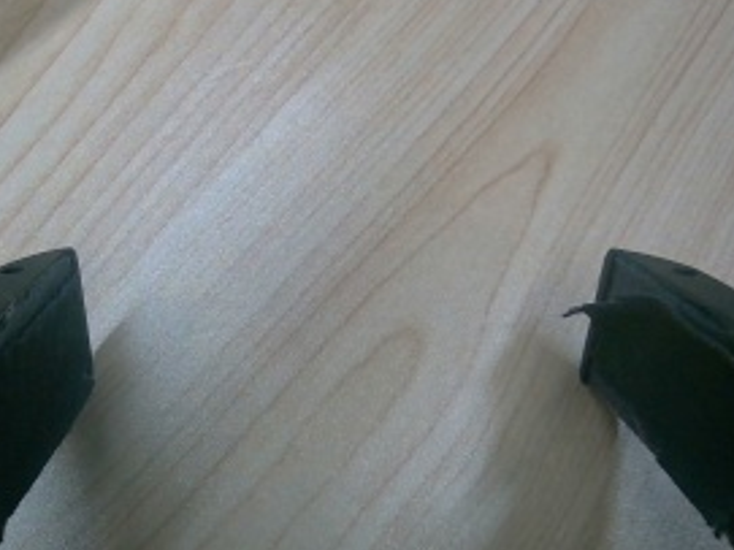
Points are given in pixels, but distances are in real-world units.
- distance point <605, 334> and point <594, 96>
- approx. 6.4 centimetres
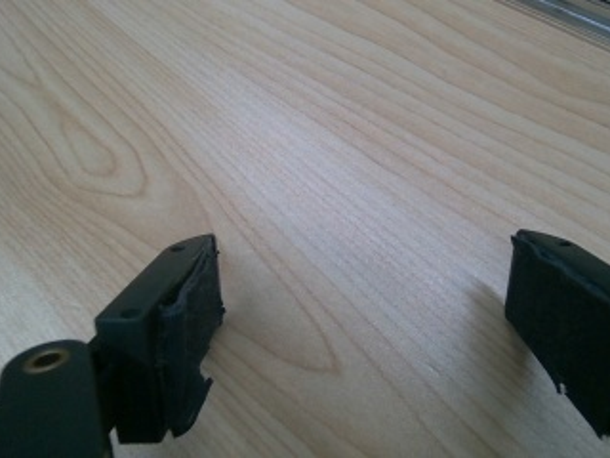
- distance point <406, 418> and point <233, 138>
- approx. 9.6 centimetres
